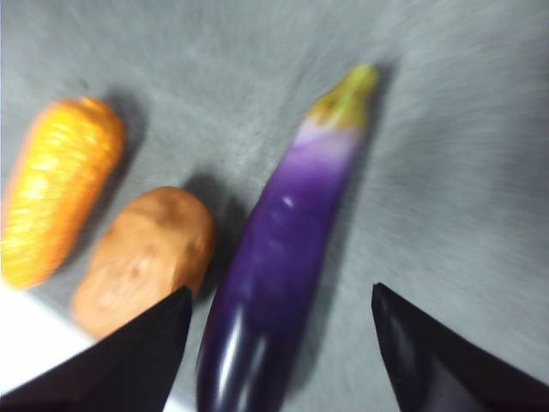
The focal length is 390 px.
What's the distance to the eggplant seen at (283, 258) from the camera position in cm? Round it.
about 18 centimetres
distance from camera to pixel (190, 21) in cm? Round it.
about 24 centimetres
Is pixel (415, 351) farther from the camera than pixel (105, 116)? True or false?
false
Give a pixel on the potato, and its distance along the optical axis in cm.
(150, 258), 19 centimetres
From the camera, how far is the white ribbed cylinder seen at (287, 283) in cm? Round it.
No white ribbed cylinder in view, so I can't say.
